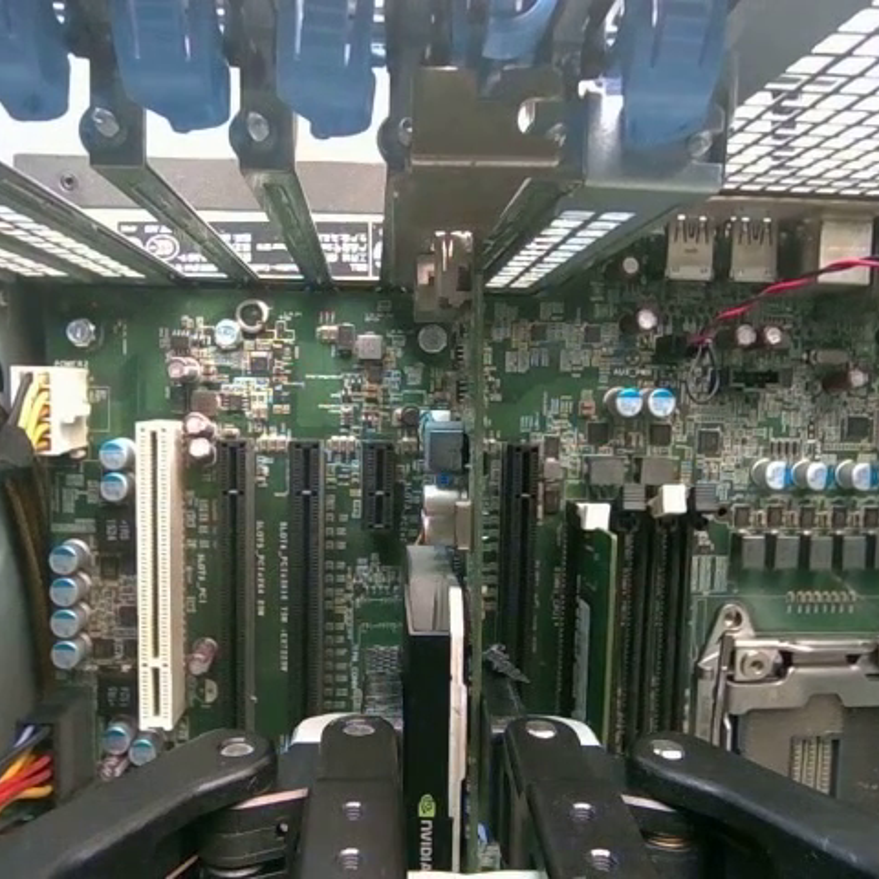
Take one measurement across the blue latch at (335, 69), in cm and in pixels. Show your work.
Actual size ≈ 1.2 cm
Edge pixels: (277, 69), (372, 69)
Apparent size = 372 - 277 = 95 px
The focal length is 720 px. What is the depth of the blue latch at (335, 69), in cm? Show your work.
Depth = focal length × actual size / apparent size = 720 × 1.2 / 95 = 9.1 cm
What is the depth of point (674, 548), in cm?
21.4
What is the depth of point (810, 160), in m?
0.149
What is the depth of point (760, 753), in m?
0.219
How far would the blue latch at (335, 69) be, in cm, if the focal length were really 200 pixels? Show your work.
Depth = focal length × actual size / apparent size = 200 × 1.2 / 95 = 2.5 cm
